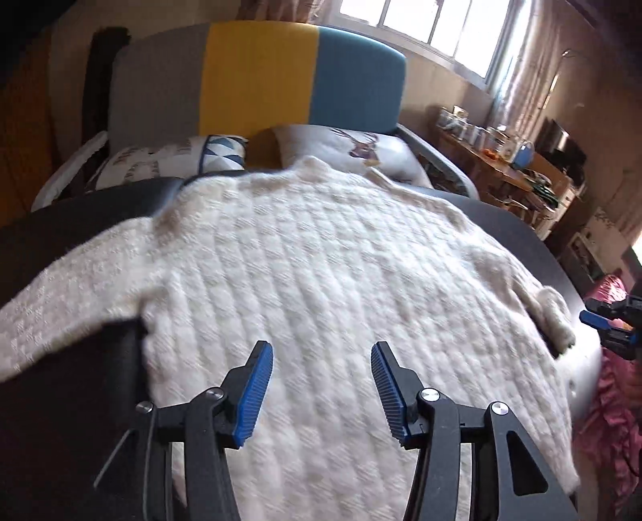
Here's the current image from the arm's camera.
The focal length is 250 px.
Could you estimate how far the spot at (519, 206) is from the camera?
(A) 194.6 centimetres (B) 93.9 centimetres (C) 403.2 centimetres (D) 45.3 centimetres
(B)

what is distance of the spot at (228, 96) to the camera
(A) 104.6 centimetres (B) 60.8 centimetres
(B)

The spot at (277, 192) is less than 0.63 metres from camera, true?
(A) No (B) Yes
(B)

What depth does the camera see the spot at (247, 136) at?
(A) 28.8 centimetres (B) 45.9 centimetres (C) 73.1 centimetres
(C)

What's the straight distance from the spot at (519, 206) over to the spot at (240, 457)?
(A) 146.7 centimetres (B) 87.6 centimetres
(A)

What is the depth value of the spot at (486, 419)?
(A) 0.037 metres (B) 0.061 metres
(B)

